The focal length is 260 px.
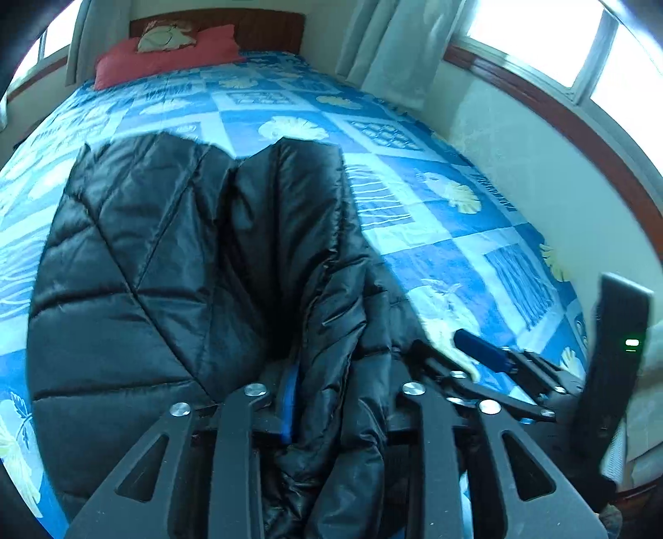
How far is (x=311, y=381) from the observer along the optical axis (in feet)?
0.290

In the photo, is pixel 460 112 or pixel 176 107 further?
pixel 460 112

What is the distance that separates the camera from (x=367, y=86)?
2.038 feet

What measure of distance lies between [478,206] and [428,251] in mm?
256

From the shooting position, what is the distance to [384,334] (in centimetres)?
10.7

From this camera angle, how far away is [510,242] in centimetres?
42.2

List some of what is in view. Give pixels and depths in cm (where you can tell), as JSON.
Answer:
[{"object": "blue patterned bedspread", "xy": [435, 232], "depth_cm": 34.7}, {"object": "black quilted puffer jacket", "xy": [166, 257]}, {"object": "wall", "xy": [539, 166], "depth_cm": 44.4}]

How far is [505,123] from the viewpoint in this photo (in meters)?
0.482

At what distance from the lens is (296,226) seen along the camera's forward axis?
133 millimetres

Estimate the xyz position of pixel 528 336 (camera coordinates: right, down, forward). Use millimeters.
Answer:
(288, 86, 289)

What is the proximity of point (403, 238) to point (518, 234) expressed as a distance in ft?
1.169

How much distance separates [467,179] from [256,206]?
1.904ft

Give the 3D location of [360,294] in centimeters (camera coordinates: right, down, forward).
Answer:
(1.2, 0.8, 12.0)

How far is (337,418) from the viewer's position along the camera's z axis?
79mm

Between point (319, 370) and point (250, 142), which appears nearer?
point (319, 370)

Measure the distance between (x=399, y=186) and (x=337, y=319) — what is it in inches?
13.84

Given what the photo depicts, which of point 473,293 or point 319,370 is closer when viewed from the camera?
point 319,370

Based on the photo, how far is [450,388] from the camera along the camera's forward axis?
11.4 cm
